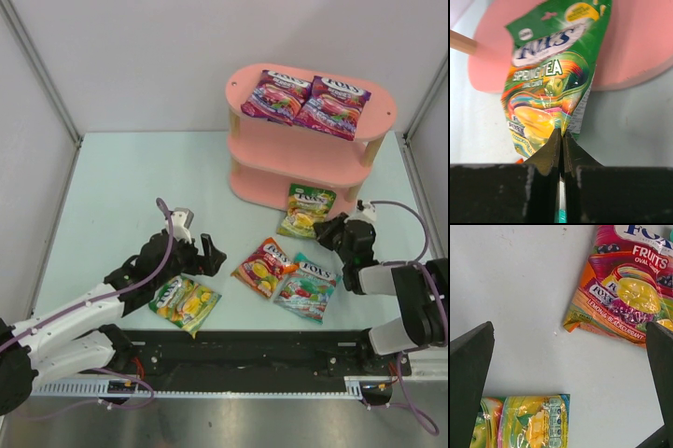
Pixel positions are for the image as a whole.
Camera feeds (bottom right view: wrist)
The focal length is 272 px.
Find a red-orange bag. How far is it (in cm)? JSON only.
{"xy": [635, 277], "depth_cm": 28.2}
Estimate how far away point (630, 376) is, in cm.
29.9
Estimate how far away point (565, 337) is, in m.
0.277
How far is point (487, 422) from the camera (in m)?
0.214
